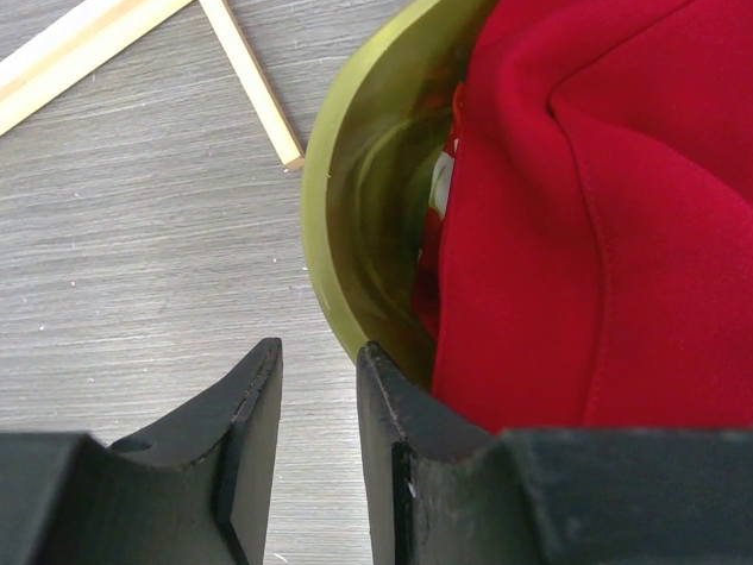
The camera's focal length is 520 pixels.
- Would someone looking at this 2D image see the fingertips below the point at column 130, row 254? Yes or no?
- yes
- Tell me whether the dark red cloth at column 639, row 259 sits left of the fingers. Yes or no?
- no
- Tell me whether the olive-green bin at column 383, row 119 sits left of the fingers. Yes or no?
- no
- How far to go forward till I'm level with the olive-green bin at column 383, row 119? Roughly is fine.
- 9 centimetres
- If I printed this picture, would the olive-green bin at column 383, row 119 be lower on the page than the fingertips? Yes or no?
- no
